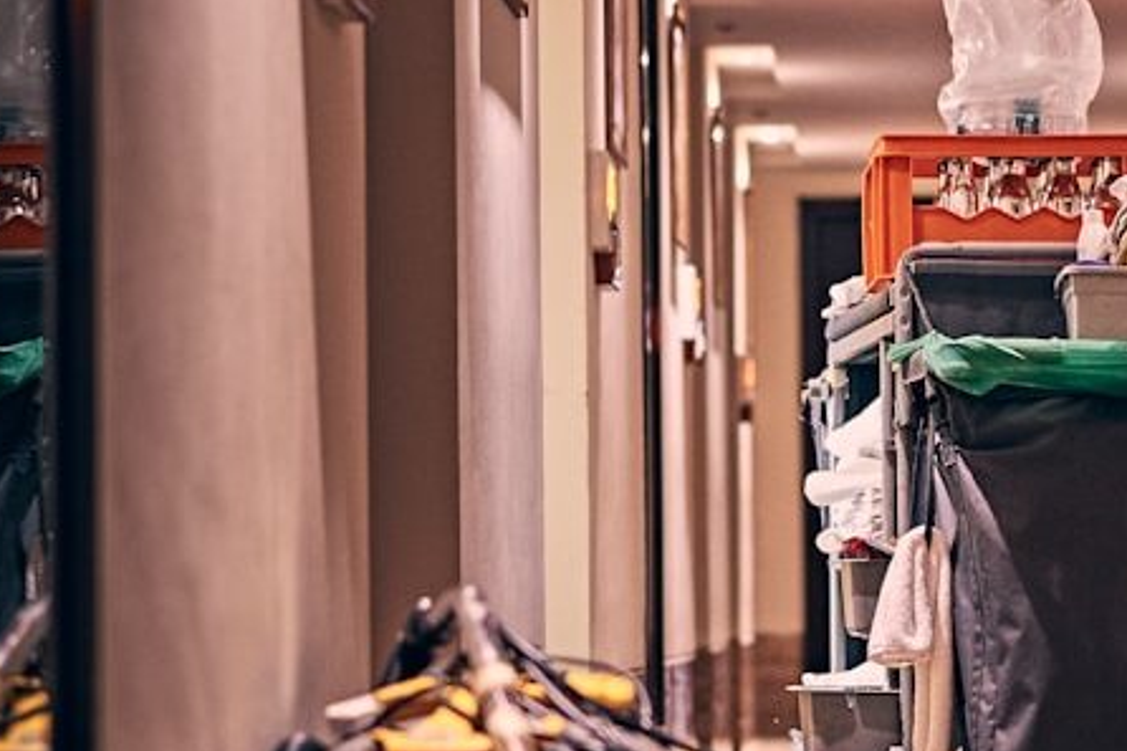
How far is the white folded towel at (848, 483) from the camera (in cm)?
639.8
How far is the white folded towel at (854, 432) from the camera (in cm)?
644.5
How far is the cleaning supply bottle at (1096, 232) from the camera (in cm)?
576.2
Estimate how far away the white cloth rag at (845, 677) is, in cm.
598.4
